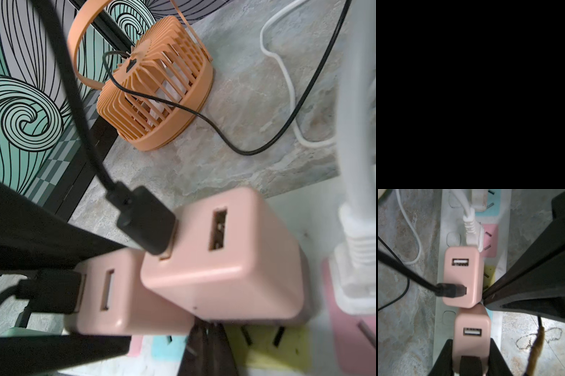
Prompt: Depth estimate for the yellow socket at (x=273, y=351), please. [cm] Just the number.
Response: 9.4

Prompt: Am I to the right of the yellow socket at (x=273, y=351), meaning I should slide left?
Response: nope

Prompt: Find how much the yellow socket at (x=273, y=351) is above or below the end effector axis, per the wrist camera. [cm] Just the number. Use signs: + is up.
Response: -0.4

